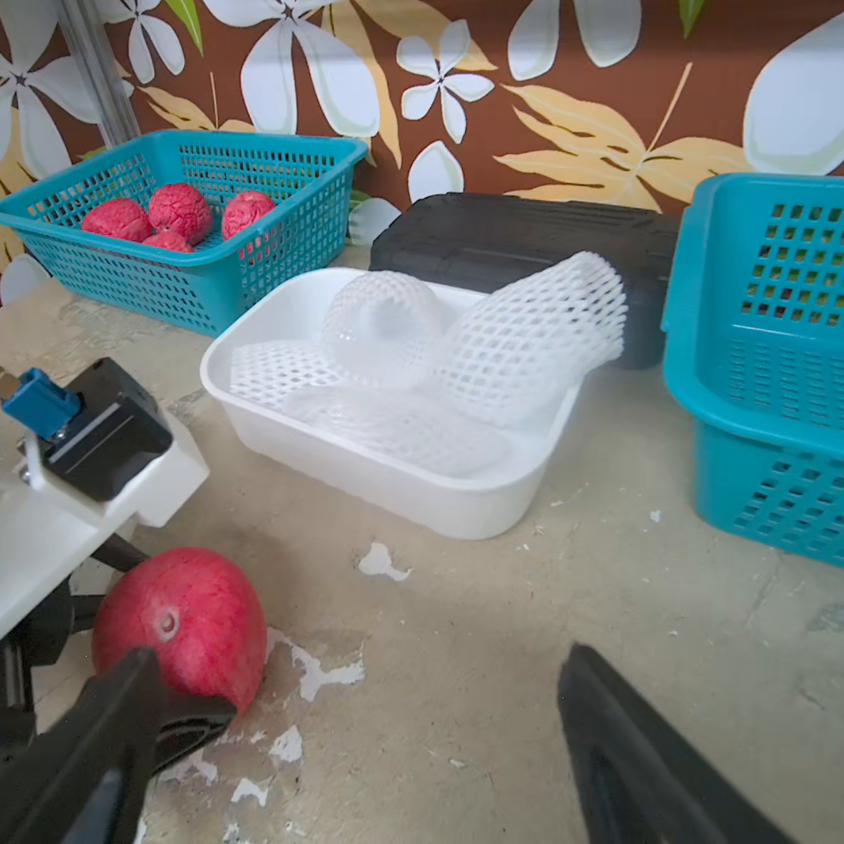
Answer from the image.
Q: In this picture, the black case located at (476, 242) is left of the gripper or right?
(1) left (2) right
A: 2
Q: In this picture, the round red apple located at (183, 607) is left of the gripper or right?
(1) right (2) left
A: 2
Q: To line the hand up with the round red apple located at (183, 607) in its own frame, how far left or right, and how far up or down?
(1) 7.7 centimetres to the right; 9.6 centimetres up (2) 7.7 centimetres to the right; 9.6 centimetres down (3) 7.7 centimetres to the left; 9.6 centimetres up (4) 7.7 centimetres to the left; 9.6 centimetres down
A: 4
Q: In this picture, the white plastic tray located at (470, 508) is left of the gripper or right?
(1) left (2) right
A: 2
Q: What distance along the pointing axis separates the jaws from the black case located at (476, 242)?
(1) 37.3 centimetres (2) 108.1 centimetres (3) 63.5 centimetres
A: 1
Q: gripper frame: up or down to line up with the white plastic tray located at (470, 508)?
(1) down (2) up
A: 1
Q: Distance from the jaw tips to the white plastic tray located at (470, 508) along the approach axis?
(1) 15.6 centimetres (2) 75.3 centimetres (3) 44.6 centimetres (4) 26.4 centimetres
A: 1
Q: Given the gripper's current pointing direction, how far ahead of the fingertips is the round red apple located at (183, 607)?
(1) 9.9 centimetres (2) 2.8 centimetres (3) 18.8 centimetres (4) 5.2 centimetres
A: 1
